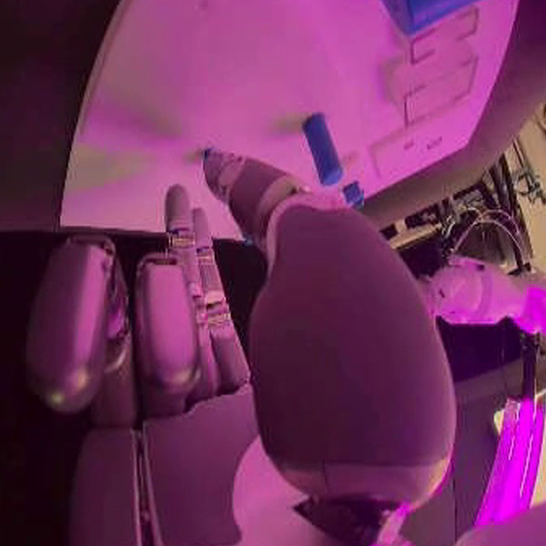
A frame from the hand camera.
Q: distance between the point at (216, 88) and the small peg near (320, 148) in centimeters? Roughly is fine.
7 centimetres
Q: distance between the point at (78, 158) and the point at (65, 200) in centimeters? Roughly is fine.
5 centimetres
Q: distance between the point at (134, 56) and the point at (132, 195) in centimeters? Roughly is fine.
11 centimetres
Q: distance between the point at (117, 153) and the point at (268, 39) in centimeters? Roughly is fine.
11 centimetres
Which is at a greater distance from the camera, the point at (134, 56) or the point at (117, 153)?
The point at (117, 153)
